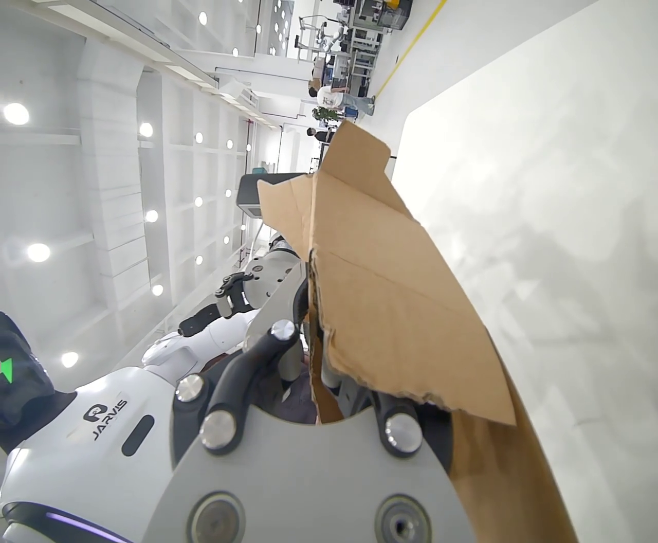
Which is closer to the camera if you compare the point at column 215, row 301 and the point at column 377, row 74?
point at column 215, row 301
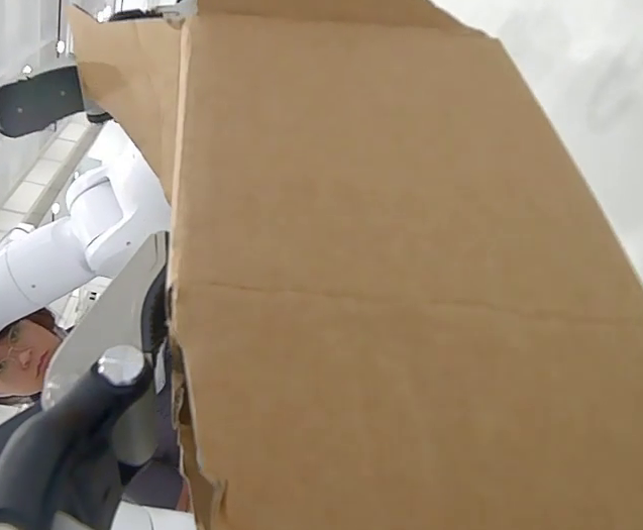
Which is closer to the camera if you compare the point at column 323, row 161 and the point at column 353, row 371?
point at column 353, row 371
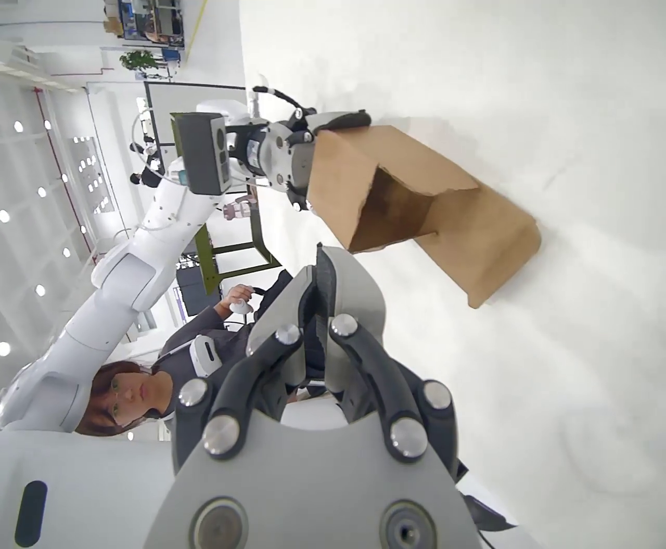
Which is closer to the camera if you compare the point at column 146, row 290 and the point at column 118, row 396?
point at column 146, row 290
